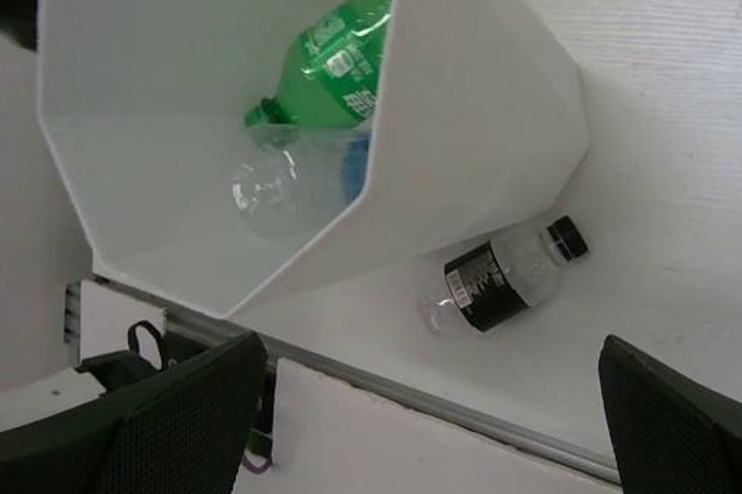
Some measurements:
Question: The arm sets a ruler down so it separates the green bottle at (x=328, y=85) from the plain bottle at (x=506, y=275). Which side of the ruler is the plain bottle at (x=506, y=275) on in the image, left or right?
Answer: Right

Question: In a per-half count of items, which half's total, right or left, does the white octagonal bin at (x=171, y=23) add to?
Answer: Left

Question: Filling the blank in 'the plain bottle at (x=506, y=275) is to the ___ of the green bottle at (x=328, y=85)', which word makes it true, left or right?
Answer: Right

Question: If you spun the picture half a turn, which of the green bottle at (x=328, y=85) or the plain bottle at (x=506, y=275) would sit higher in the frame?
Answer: The plain bottle

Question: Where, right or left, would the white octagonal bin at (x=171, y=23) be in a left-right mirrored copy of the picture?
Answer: Right

